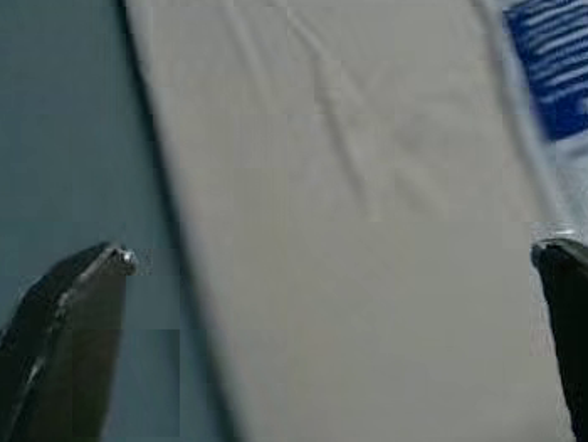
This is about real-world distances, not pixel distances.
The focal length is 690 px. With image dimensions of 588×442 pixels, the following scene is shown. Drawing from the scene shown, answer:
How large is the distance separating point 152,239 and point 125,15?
0.906 feet

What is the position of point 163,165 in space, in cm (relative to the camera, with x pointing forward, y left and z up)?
(52.0, 9.9, 4.2)

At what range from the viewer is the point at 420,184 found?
0.446m

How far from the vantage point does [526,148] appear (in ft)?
1.416

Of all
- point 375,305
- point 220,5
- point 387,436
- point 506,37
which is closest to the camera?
point 387,436

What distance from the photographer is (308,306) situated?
0.427 meters

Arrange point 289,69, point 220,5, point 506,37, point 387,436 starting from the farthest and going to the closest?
point 220,5 > point 289,69 > point 506,37 > point 387,436

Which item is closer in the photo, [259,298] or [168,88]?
[259,298]

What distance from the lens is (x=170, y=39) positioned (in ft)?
1.899

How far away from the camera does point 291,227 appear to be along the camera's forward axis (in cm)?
45.8

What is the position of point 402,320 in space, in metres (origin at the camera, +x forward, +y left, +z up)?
(0.406, -0.063, -0.058)

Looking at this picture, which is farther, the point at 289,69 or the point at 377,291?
the point at 289,69

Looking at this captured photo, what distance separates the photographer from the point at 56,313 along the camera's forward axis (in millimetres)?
82

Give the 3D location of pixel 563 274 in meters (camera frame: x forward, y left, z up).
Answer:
(0.102, -0.040, -0.008)

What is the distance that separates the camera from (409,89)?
0.485 metres

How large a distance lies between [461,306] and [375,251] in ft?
0.209

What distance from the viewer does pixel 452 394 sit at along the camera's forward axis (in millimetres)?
378

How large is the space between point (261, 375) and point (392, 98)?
0.213 metres

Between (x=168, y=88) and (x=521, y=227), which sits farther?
(x=168, y=88)

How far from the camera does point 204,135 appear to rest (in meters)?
0.517

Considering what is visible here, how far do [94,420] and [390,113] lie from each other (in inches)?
16.23

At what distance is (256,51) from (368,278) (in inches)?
8.80

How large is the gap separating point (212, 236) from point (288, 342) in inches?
3.81
